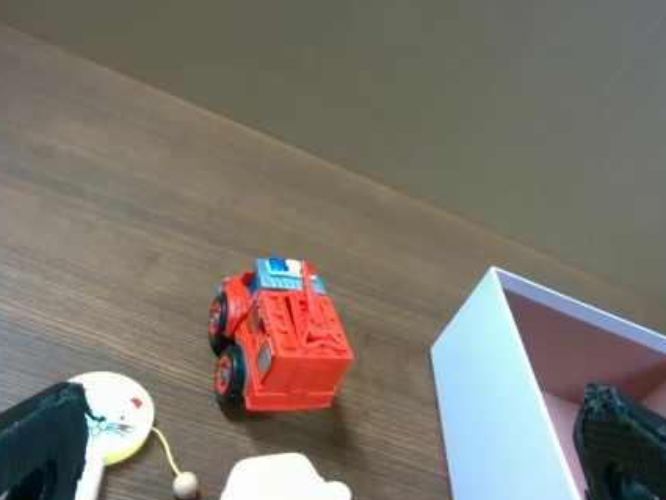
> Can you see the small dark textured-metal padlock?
Nope.
> Which way should I jog the tool to line it up with the white toy seen at (284, 483), left or right?
Hmm, left.
